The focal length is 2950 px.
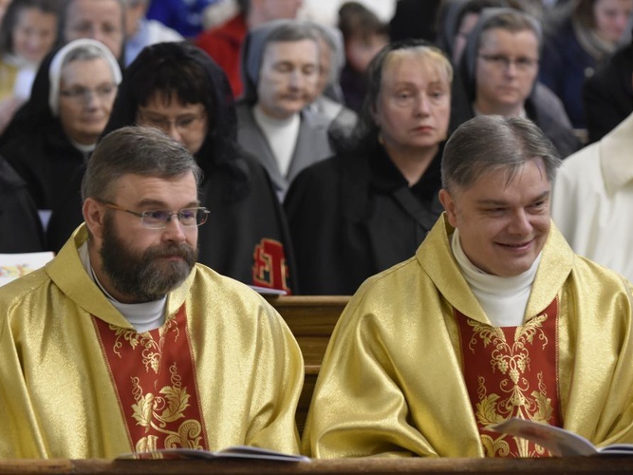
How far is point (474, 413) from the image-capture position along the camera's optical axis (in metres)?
9.09

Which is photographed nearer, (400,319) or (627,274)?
(400,319)

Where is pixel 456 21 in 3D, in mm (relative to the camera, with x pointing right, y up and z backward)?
(826, 1269, -17324)

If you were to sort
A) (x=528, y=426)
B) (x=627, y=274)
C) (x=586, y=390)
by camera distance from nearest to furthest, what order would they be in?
1. (x=528, y=426)
2. (x=586, y=390)
3. (x=627, y=274)

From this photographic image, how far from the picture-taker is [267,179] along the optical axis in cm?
1345

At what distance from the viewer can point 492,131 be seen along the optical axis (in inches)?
359

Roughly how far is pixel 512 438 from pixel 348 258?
14.3 feet

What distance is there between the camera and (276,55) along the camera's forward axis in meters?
15.8

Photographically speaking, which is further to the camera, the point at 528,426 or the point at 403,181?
the point at 403,181

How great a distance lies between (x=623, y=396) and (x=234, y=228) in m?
4.20

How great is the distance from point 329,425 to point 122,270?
81 centimetres

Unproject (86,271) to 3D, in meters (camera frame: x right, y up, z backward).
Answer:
(-0.73, -0.11, -9.38)

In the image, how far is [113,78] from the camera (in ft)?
48.6

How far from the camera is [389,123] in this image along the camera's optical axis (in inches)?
527

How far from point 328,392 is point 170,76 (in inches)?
154

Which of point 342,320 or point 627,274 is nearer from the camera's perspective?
point 342,320

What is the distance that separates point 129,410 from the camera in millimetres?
9089

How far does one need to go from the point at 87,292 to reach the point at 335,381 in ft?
2.74

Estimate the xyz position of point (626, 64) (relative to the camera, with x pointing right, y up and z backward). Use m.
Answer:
(1.65, 0.92, -15.69)

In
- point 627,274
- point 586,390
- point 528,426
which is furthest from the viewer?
point 627,274

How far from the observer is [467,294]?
30.4 feet

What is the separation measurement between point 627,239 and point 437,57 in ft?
4.33

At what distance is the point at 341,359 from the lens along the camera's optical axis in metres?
9.23
